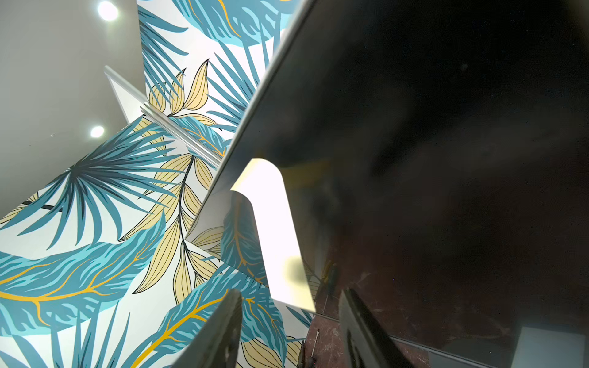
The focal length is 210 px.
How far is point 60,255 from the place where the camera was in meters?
0.563

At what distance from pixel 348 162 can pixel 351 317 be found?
0.056m

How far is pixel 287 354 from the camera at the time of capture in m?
0.760

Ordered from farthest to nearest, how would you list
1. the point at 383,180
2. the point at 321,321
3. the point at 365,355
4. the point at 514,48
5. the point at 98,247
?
1. the point at 321,321
2. the point at 98,247
3. the point at 383,180
4. the point at 365,355
5. the point at 514,48

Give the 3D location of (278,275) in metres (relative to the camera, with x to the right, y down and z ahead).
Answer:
(-0.007, 0.050, 0.118)

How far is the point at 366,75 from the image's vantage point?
5.8 cm

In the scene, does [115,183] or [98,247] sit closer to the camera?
[98,247]

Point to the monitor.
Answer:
(430, 127)

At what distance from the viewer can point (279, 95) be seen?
0.072m

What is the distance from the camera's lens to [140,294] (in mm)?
617

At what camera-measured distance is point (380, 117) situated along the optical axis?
67 millimetres

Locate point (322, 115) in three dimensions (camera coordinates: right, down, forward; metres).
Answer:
(0.012, -0.021, 0.072)

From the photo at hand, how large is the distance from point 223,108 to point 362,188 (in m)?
0.619

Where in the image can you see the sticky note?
(277, 235)

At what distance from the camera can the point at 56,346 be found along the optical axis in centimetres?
51.4

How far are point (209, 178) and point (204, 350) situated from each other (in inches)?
32.15

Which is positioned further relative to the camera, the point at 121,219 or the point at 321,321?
the point at 321,321

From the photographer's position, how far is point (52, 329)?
20.42 inches

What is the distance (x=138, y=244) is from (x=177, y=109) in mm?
438
